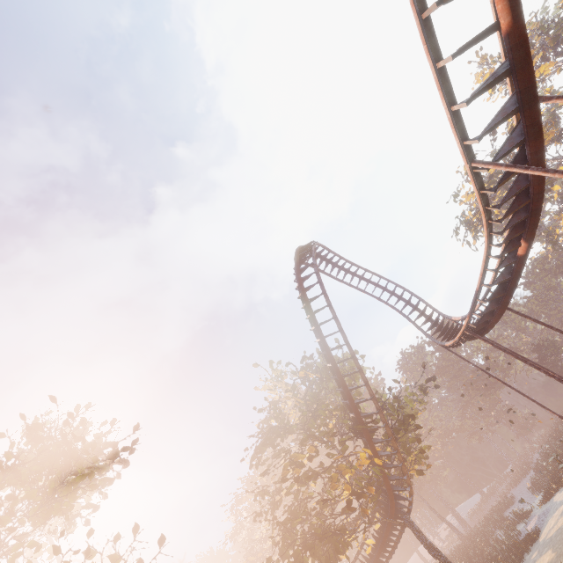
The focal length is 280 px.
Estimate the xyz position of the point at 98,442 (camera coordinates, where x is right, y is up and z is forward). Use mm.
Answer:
(-8735, -7646, 13406)

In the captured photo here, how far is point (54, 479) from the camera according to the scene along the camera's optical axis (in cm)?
1133

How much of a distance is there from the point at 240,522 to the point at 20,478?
47.4 m

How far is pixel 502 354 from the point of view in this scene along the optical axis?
63.6m

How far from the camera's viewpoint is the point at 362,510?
15.8 meters

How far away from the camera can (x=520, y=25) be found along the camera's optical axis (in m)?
5.52

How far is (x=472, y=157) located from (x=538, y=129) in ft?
4.44

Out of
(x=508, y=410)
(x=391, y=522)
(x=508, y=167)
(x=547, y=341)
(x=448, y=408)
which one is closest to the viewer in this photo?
(x=508, y=167)

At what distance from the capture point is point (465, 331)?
14.4 meters

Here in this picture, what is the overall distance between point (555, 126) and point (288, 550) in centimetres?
6261

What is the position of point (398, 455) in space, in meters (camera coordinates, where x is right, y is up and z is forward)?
(7.37, -10.91, 17.67)

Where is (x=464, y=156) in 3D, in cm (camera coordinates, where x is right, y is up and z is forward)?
(475, 325, 729)

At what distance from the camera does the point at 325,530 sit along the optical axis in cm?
1723

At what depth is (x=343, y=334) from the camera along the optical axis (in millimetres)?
18250

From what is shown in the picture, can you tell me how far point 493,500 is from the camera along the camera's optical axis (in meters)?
63.8

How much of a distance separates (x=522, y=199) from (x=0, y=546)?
2137 cm

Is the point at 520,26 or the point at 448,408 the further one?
the point at 448,408

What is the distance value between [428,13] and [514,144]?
3736 millimetres

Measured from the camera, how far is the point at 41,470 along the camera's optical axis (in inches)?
414

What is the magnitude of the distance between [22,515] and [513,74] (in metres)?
20.0

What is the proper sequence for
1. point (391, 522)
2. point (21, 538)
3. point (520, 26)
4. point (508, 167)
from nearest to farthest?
point (520, 26) < point (508, 167) < point (21, 538) < point (391, 522)

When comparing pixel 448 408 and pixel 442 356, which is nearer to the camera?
pixel 442 356

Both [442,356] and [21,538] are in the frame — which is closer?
[21,538]
